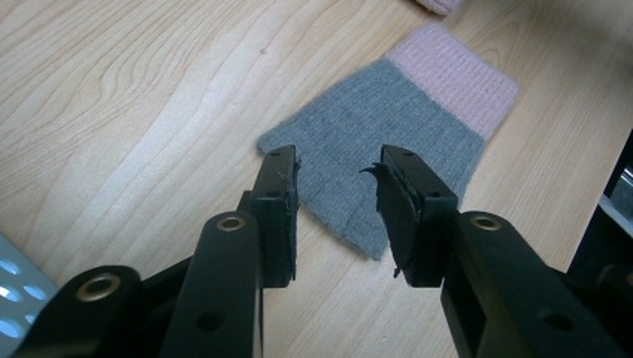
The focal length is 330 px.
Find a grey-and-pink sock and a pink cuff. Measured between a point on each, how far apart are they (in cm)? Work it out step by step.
Grey-and-pink sock: pixel (424, 102), depth ≈ 20.8 cm
Pink cuff: pixel (471, 88), depth ≈ 21.5 cm
Gap in the image plane ≈ 3.5 cm
Depth gap = 21.5 - 20.8 = 0.7 cm
Distance = √(gap in the image plane² + depth gap²) = √(3.5² + 0.7²) = 3.6 cm
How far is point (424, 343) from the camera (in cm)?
17.2
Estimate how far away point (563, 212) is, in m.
0.211
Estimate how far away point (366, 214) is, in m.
0.178
